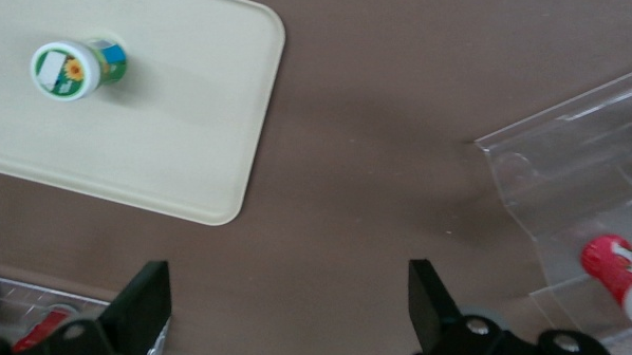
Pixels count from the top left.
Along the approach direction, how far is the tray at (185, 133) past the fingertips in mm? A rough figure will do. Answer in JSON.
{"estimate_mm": 319}

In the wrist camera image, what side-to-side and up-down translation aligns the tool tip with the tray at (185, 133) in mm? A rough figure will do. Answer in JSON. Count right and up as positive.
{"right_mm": -144, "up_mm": 0}

